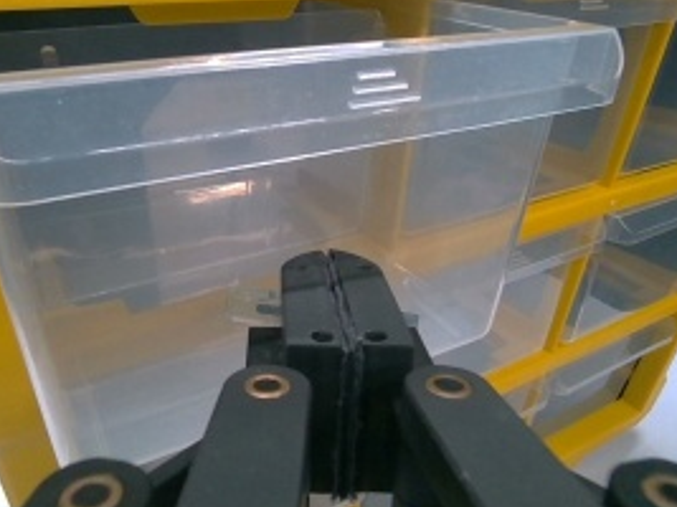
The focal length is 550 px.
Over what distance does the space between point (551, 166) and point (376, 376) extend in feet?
0.60

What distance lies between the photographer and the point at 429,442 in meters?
0.07

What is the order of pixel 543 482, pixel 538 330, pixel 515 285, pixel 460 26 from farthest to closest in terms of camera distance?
pixel 538 330 → pixel 515 285 → pixel 460 26 → pixel 543 482

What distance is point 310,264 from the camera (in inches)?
4.63

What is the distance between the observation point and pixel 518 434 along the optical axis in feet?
0.22

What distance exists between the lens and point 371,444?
0.283ft

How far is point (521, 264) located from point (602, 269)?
0.09m

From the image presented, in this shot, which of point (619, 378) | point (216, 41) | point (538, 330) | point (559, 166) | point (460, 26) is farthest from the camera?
point (619, 378)

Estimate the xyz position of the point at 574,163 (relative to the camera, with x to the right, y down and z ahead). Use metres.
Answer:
(0.098, -0.038, 0.245)

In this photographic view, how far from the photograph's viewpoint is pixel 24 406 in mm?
128

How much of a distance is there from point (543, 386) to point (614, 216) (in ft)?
0.33

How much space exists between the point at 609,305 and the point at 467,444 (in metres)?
0.29

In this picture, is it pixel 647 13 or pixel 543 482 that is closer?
pixel 543 482

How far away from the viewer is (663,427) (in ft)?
1.42

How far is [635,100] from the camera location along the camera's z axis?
24.0 centimetres

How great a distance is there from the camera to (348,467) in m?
0.09

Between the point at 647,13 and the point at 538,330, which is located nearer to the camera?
the point at 647,13

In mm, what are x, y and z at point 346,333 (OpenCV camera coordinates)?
(1, 13, 88)

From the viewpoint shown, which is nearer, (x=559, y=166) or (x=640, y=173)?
(x=559, y=166)

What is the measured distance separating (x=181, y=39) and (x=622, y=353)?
1.047 feet

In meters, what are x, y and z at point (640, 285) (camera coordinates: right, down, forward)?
(0.170, 0.018, 0.335)

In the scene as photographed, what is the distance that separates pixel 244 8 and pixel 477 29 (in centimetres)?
6.7

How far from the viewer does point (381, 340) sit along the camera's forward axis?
0.283 feet
